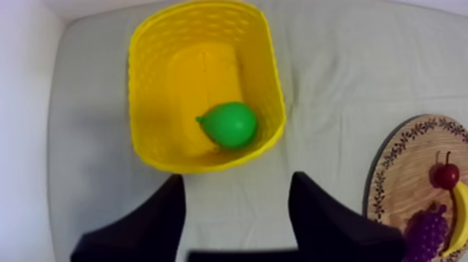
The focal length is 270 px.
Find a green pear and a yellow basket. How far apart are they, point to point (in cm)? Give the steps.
Green pear: at (230, 125), depth: about 37.7 cm
Yellow basket: at (150, 69), depth: about 38.2 cm
Gap in the image plane: about 14.7 cm
Depth gap = 38.2 - 37.7 = 0.5 cm
Straight-line distance = sqrt(gap in the image plane^2 + depth gap^2) = sqrt(14.7^2 + 0.5^2) = 14.7 cm
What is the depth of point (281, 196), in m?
0.417
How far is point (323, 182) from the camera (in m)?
0.418
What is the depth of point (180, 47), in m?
0.421
